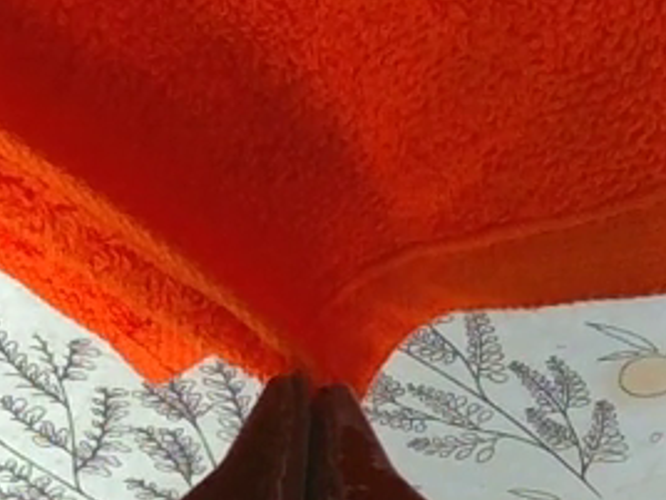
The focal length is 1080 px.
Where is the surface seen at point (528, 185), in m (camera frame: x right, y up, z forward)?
(0.027, 0.009, 0.148)

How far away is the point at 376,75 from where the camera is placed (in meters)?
0.143

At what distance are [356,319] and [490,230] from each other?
2.6cm

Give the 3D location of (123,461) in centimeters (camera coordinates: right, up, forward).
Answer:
(-4.0, -4.0, 20.4)

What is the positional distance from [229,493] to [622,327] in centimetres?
10.3

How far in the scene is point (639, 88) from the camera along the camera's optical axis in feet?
0.451

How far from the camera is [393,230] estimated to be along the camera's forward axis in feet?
0.512

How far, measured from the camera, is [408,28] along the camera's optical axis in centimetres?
13.8

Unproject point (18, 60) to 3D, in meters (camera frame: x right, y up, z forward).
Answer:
(-0.042, 0.025, 0.142)

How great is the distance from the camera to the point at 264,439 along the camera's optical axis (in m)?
0.115

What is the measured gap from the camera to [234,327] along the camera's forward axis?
16.3 cm

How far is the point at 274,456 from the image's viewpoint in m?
0.108

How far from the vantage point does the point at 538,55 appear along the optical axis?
0.138 m

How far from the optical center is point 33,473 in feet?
0.675

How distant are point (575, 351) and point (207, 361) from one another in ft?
0.208
